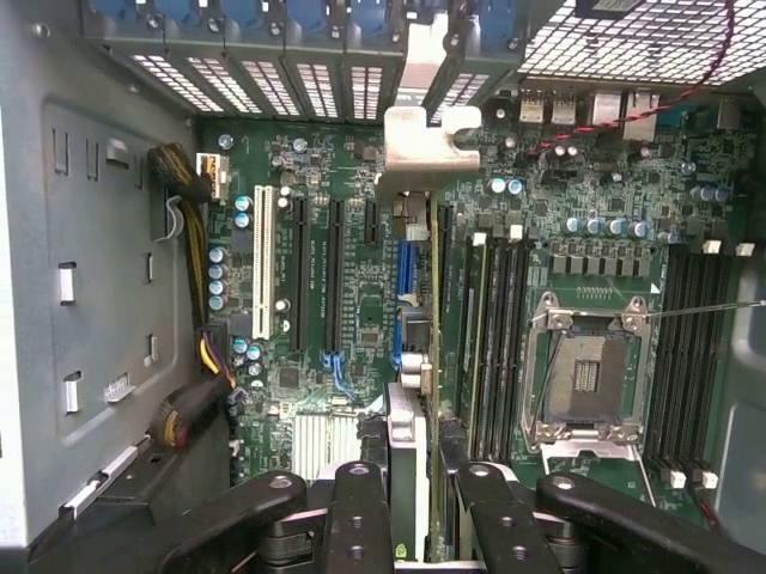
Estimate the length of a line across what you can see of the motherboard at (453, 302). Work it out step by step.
True size ≈ 31.1 cm
Opposite edges: (209, 292), (727, 314)
Size in pixels = √((727 - 209)² + (314 - 292)²) = 518 px
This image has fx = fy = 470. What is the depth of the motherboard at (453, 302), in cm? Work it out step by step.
Depth = focal length · true size / size in pixels = 470 · 31.1 / 518 = 28.2 cm
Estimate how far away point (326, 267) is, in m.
0.276
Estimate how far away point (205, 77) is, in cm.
19.2
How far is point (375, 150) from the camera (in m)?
0.269
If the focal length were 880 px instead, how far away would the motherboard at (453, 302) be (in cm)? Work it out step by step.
Depth = focal length · true size / size in pixels = 880 · 31.1 / 518 = 52.8 cm
